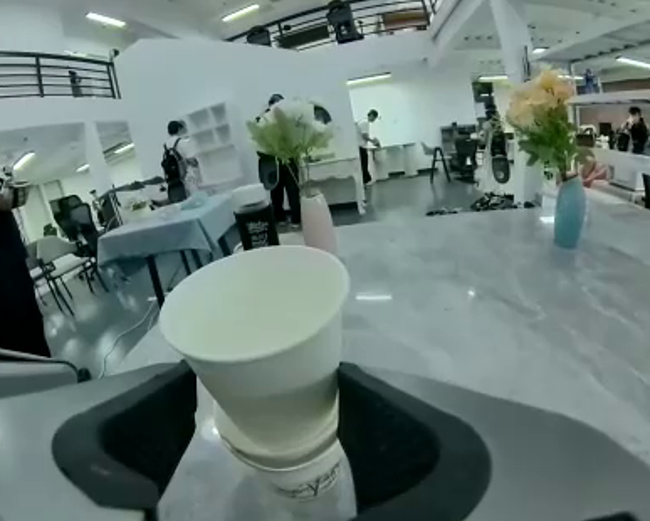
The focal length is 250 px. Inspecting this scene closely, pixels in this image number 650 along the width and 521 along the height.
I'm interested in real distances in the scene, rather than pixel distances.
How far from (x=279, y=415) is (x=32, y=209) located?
19.501ft

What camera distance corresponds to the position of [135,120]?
10.031ft

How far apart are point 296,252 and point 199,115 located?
4048 millimetres

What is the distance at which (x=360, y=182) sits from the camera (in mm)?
3278

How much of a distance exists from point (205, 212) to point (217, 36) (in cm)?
561.9

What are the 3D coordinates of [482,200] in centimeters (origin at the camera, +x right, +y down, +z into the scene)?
(176.9, -62.4, 266.9)

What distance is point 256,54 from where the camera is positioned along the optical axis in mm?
2802

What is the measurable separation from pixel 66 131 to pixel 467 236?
16.248 feet

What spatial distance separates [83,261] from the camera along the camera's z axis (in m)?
1.99

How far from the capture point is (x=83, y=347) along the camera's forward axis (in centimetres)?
133.3

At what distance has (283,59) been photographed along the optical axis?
9.404 feet

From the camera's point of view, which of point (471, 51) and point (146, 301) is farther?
point (471, 51)

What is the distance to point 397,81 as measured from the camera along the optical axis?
4.34 meters

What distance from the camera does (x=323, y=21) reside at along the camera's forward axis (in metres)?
3.71

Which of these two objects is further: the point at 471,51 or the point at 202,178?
the point at 471,51

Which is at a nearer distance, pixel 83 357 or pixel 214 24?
pixel 83 357

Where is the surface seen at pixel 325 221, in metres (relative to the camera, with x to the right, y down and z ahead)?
(0.001, -0.068, 0.440)

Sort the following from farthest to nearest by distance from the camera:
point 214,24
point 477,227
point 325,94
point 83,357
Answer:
point 214,24, point 325,94, point 83,357, point 477,227

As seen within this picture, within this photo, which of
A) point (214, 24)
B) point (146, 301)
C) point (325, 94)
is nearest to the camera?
point (146, 301)

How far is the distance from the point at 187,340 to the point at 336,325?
0.144ft

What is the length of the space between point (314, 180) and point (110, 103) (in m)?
3.72

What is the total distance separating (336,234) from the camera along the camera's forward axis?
0.61 meters

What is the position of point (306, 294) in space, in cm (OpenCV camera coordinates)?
(-0.6, 1.1, 7.9)
